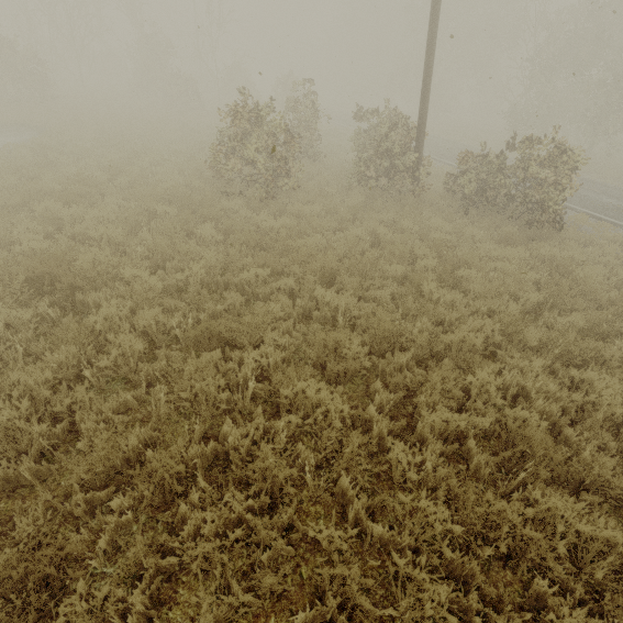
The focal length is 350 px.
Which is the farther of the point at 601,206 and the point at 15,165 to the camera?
the point at 601,206

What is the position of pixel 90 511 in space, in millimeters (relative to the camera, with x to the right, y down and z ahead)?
(-2153, 1961, 3441)

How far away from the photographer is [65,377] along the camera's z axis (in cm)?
455

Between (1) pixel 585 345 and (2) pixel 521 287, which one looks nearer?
(1) pixel 585 345

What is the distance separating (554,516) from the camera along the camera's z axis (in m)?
3.34

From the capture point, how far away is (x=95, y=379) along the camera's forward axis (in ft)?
15.1

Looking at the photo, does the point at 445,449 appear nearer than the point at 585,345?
Yes

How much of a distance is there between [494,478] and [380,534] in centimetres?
172

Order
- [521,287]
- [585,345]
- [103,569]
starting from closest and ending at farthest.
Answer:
1. [103,569]
2. [585,345]
3. [521,287]

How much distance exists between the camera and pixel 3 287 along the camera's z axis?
6.00 m

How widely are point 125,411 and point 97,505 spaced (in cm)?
120

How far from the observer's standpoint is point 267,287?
268 inches

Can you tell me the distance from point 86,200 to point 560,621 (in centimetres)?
1212

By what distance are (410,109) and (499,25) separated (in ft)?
51.6

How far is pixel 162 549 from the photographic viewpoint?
306 cm

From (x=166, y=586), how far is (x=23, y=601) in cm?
105

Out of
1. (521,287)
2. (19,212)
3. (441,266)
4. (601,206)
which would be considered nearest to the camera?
(521,287)

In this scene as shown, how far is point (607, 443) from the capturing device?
14.2 ft

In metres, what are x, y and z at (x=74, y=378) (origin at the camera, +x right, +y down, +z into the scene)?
(-3.09, 0.89, 4.67)

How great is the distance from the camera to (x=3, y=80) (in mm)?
20872

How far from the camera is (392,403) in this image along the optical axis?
4.62 metres

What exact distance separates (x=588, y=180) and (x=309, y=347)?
69.0ft

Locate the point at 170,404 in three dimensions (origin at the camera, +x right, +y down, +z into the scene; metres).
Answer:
(-1.74, 1.17, 4.39)
